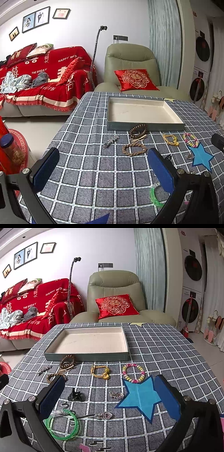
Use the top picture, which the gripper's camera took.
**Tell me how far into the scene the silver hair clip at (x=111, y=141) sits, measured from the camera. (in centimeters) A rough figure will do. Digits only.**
29

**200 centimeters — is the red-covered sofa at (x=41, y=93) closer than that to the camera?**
Yes.

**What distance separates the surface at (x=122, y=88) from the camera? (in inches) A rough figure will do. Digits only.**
42

